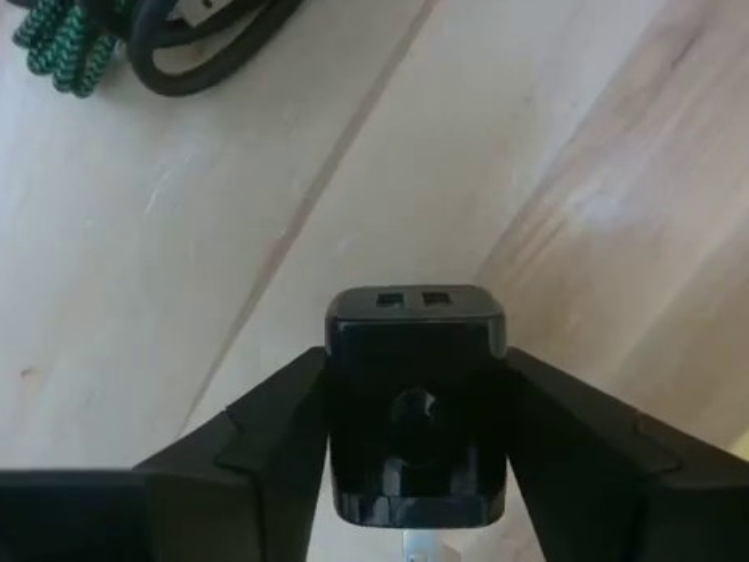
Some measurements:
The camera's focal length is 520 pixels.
[request] The distance from the gripper fingertips to the small black charger block near (415, 405) is what (millimetres)?
[reply] 18 mm
